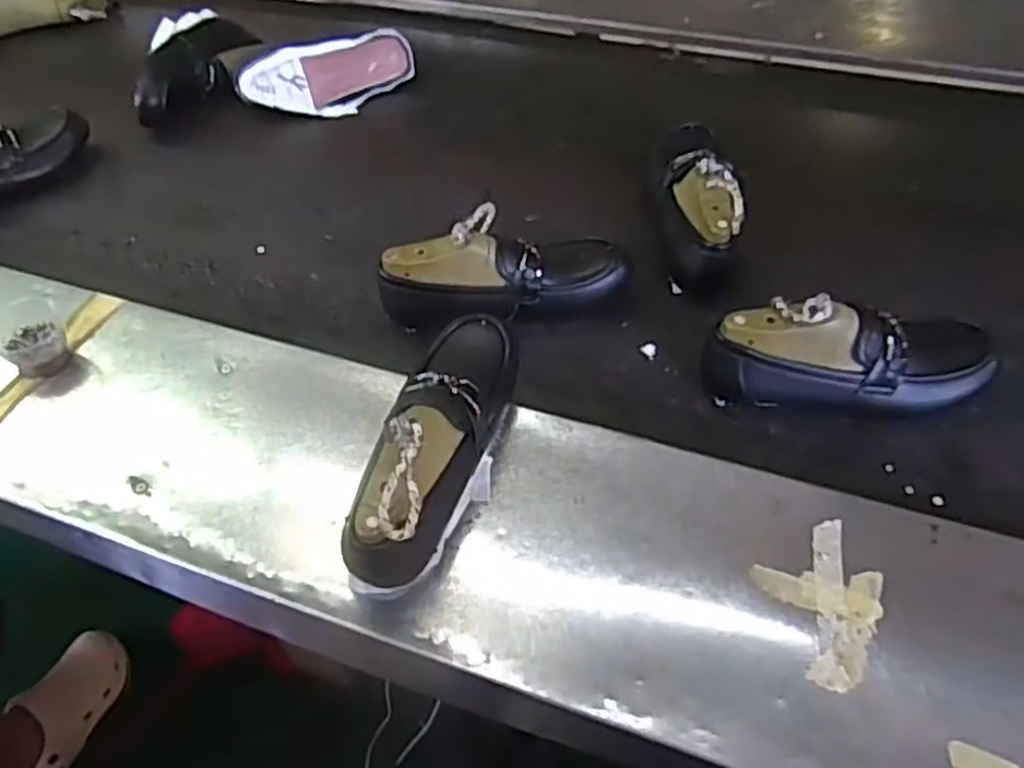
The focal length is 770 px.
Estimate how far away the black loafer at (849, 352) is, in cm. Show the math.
Endpoints: (704, 347), (998, 362)
Actual span: about 25.4 cm
Apparent span = sqrt((998 - 704)^2 + (362 - 347)^2) = 294 px
Distance from the camera = focal length * actual span / apparent span = 770 * 25.4 / 294 = 66.5 cm
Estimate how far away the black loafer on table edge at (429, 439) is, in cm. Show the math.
Endpoints: (488, 314), (376, 596)
Actual span: about 22.6 cm
Apparent span = sqrt((488 - 376)^2 + (596 - 314)^2) = 303 px
Distance from the camera = focal length * actual span / apparent span = 770 * 22.6 / 303 = 57.4 cm
